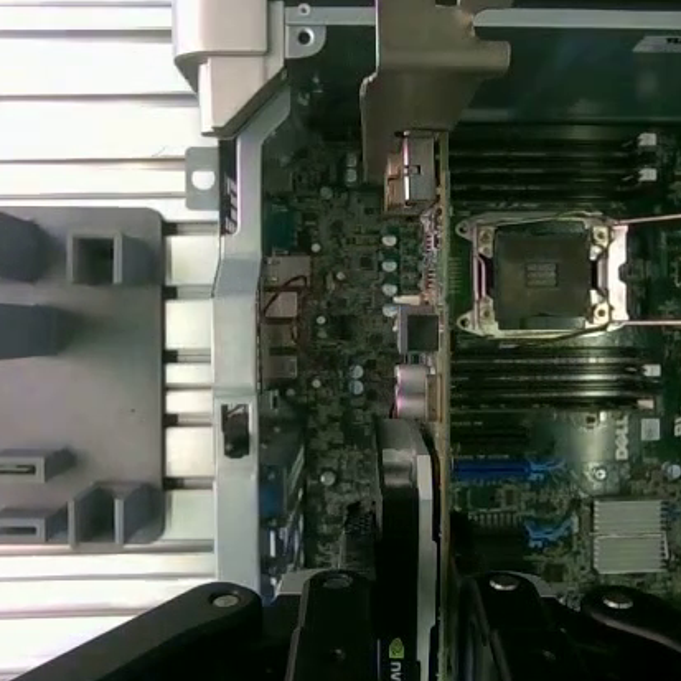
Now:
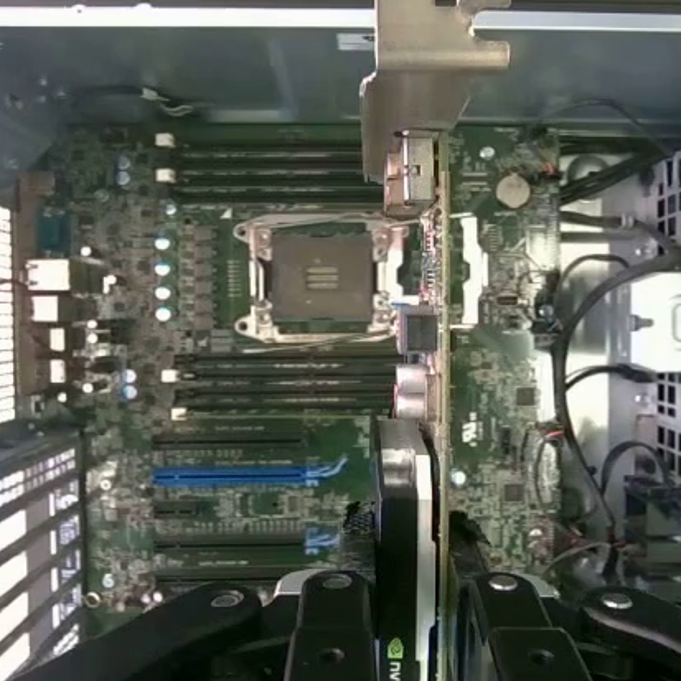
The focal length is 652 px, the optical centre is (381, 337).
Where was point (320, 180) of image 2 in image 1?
[539, 179]
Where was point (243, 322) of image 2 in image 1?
[464, 318]
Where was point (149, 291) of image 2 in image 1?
[372, 287]
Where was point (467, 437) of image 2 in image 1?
[678, 431]
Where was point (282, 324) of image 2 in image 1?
[502, 320]
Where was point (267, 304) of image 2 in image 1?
[489, 300]
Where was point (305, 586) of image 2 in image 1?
on the gripper
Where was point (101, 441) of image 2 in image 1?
[322, 436]
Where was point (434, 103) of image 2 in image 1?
moved
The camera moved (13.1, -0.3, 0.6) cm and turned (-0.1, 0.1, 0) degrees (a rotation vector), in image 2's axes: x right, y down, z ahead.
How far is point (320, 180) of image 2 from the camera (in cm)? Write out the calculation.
Match in image 1: (539, 179)
Lens distortion: small
Without the rotation = (539, 179) rotated by (0.1, -0.1, 0) degrees = (538, 178)
Shift in x = 538 - 320 = 218 px
Pixels from centre = 538 - 381 = 157 px
Depth = (focal length * move right - pixels from centre * move ahead) / shift = (652 * 13.1 - 157 * 0.6) / 218 = (8541.2 - 94.2) / 218 = 8447 / 218 = 38.7 cm
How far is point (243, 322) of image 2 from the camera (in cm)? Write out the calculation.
Match in image 1: (464, 318)
Lens distortion: small
Without the rotation = (464, 318) rotated by (0.1, -0.1, 0) degrees = (463, 317)
Shift in x = 463 - 243 = 220 px
Pixels from centre = 463 - 381 = 82 px
Depth = (focal length * move right - pixels from centre * move ahead) / shift = (652 * 13.1 - 82 * 0.6) / 220 = (8541.2 - 49.2) / 220 = 8492 / 220 = 38.6 cm
